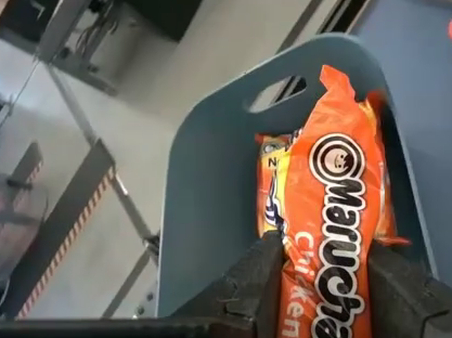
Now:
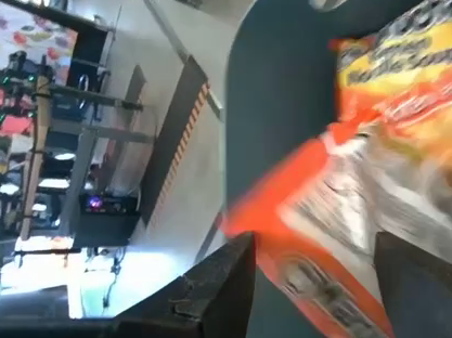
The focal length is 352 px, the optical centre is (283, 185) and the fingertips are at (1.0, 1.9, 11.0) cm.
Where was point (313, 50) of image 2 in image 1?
[242, 140]
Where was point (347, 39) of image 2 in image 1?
[267, 135]
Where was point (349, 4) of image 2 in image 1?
[269, 111]
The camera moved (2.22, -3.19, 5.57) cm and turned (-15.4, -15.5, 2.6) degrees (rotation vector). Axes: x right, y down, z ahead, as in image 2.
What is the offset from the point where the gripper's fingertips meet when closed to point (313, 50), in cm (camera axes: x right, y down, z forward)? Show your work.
Match in image 1: (242, 140)
Lens distortion: small
Without the rotation = (242, 140) rotated by (15.4, 15.5, -2.6) degrees = (334, 37)
Parallax in x = 334 - 313 = 21 px
Pixels from centre = 334 - 283 = 51 px
Depth = (focal length * move right - pixels from centre * move ahead) / parallax = (352 * 2.22 - 51 * 5.57) / 21 = (781.44 - 284.07) / 21 = 497.37 / 21 = 23.7 cm
Right of the camera = (x - centre x) * depth / focal length = (313 - 283) * 23.7 / 352 = 2.0 cm
Down from the camera = (y - centre y) * depth / focal length = (50 - 185) * 23.7 / 352 = -9.1 cm
Offset = (right, down, depth) - fingertips = (2.0, -9.1, 23.7) - (1.0, 1.9, 11.0) = (1.0, -11.0, 12.7) cm
Between the fingers? no
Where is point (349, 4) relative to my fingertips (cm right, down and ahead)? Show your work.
Match in image 1: (269, 111)
Lens distortion: small
Without the rotation = (269, 111) rotated by (15.4, 15.5, -2.6) degrees = (364, -2)
Parallax in x = 364 - 349 = 15 px
Pixels from centre = 364 - 283 = 81 px
Depth = (focal length * move right - pixels from centre * move ahead) / parallax = (352 * 2.22 - 81 * 5.57) / 15 = (781.44 - 451.17) / 15 = 330.27 / 15 = 22.0 cm
Right of the camera = (x - centre x) * depth / focal length = (349 - 283) * 22.0 / 352 = 4.1 cm
Down from the camera = (y - centre y) * depth / focal length = (4 - 185) * 22.0 / 352 = -11.3 cm
Offset = (right, down, depth) - fingertips = (4.1, -11.3, 22.0) - (1.0, 1.9, 11.0) = (3.1, -13.2, 11.0) cm
Between the fingers? no
